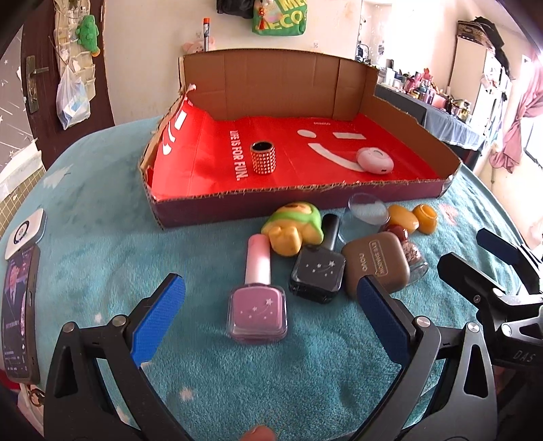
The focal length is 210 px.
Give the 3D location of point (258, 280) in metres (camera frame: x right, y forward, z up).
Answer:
(-0.007, 0.129, -0.041)

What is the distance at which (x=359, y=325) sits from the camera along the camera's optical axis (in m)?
0.121

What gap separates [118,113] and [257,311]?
1603 millimetres

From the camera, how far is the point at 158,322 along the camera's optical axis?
0.076 m

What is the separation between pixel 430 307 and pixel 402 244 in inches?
2.48

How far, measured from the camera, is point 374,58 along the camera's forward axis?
1.139 m

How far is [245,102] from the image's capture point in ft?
1.112

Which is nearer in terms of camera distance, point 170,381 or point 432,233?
point 170,381

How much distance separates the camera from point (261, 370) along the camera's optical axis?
0.099 meters

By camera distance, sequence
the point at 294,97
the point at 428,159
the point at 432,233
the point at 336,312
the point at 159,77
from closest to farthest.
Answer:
the point at 336,312 < the point at 432,233 < the point at 428,159 < the point at 294,97 < the point at 159,77

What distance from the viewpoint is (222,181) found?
217 millimetres

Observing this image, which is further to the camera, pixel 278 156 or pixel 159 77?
pixel 159 77

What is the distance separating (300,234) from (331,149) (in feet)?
0.654

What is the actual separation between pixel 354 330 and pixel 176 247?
0.490ft

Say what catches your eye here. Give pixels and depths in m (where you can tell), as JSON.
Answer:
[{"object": "white gadget", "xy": [25, 233]}, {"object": "brown eyeshadow case", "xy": [375, 268], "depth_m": 0.129}, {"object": "clear lid", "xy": [366, 212]}, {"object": "cardboard box", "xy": [258, 208], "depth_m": 0.172}, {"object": "pink nail polish bottle", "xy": [258, 305], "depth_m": 0.114}, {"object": "black nail polish bottle", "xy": [316, 274], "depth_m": 0.131}]

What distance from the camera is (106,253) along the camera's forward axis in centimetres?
14.5

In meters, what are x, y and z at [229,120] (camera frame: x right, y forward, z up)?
(-0.073, 0.354, 0.176)

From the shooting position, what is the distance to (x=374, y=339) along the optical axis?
11.2 cm
